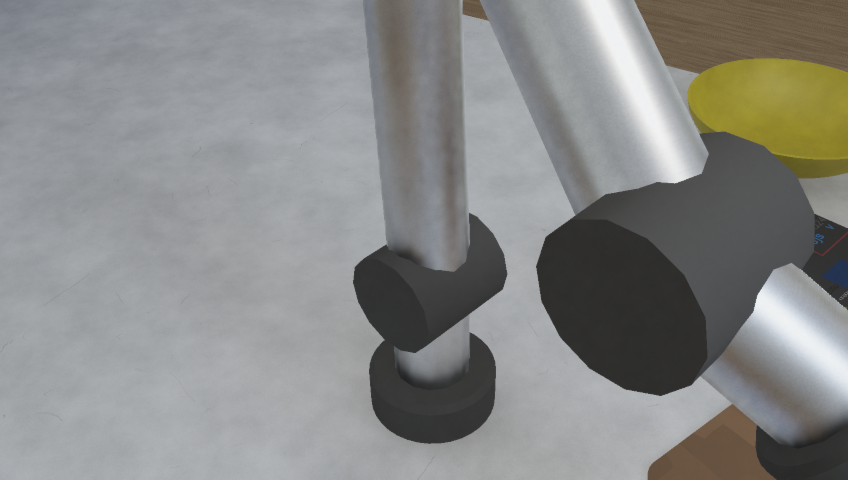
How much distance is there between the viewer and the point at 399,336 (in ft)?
1.737

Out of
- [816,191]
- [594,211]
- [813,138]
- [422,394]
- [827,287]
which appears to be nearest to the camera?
[594,211]

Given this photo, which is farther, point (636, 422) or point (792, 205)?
point (636, 422)

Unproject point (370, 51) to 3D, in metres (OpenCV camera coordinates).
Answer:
(-0.027, -0.094, 0.444)

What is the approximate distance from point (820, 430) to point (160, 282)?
54.3 centimetres

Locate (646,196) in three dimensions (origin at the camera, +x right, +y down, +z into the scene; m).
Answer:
(0.068, -0.013, 0.274)

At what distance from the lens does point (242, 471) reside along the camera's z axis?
561 mm

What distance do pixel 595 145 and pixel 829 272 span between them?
468 millimetres

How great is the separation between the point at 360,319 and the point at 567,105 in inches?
15.89

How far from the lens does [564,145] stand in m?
0.297

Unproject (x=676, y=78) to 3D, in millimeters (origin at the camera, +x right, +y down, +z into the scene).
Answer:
(273, -175, 964)

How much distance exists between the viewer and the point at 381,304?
1.730 feet

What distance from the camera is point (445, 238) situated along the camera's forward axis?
0.497m

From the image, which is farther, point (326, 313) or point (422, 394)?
point (326, 313)

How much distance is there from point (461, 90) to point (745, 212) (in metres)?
0.212

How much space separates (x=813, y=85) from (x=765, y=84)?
0.146 feet

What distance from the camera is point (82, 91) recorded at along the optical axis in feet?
3.186

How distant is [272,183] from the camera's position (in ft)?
2.689

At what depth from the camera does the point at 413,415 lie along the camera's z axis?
55.7 centimetres

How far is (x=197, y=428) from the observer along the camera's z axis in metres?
0.590

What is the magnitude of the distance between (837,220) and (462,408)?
40.1 centimetres

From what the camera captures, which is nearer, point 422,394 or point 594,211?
point 594,211

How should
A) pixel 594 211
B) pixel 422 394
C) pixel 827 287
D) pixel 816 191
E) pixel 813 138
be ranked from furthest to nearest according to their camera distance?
pixel 813 138, pixel 816 191, pixel 827 287, pixel 422 394, pixel 594 211
